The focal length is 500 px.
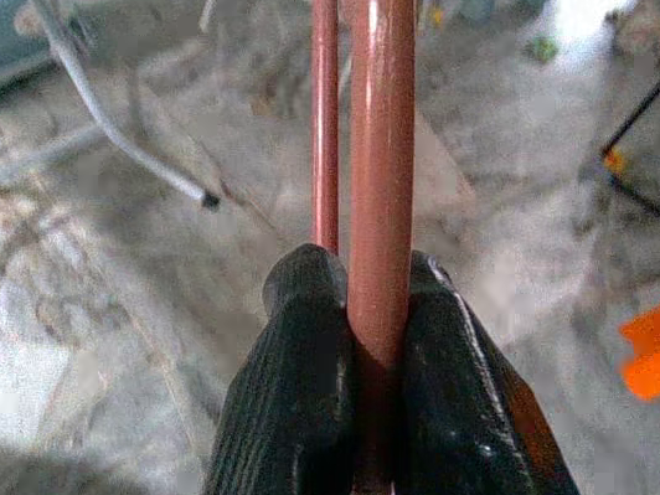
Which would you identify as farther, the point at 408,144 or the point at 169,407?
the point at 169,407

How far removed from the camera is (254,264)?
916 millimetres

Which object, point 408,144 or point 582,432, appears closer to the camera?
point 408,144

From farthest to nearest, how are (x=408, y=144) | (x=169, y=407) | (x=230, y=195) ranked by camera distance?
1. (x=230, y=195)
2. (x=169, y=407)
3. (x=408, y=144)

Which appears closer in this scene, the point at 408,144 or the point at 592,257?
the point at 408,144

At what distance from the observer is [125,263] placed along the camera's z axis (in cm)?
88.2

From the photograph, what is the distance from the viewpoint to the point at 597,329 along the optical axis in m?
0.942

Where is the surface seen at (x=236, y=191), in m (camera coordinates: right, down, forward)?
(-0.185, -0.110, 0.988)

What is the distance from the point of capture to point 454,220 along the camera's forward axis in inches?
40.24

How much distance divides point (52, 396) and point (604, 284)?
1.000 metres

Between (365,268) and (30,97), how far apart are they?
1.205m

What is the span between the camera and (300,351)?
6.0 cm

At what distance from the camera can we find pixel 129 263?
88.3 cm

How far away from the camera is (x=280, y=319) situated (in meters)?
0.066

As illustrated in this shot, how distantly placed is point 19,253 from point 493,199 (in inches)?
36.01

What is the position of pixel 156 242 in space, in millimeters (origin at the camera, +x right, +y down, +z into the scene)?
(-316, -9, 911)

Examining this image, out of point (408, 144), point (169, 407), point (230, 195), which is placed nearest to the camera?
point (408, 144)

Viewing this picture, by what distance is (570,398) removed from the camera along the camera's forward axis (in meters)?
0.871

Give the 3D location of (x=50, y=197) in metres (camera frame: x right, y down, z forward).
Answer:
(-0.523, -0.093, 0.926)

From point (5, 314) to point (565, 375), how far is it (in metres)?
0.953

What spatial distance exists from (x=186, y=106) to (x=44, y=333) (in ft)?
1.792

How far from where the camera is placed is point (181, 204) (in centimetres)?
95.7

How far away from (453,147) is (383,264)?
3.679 feet
